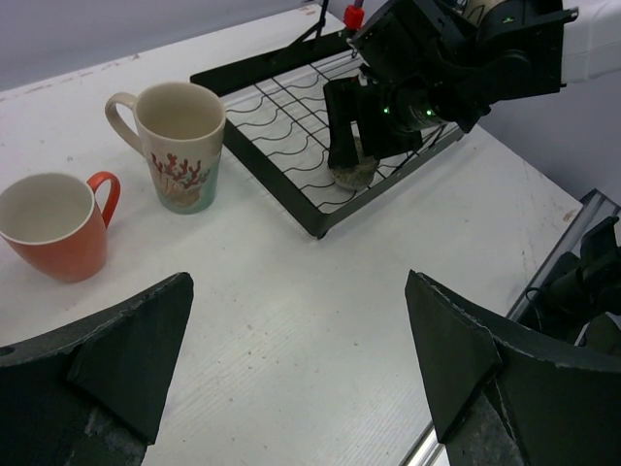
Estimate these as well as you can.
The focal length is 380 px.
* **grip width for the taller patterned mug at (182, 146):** 100 mm.
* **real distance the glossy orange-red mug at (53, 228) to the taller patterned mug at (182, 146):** 160 mm.
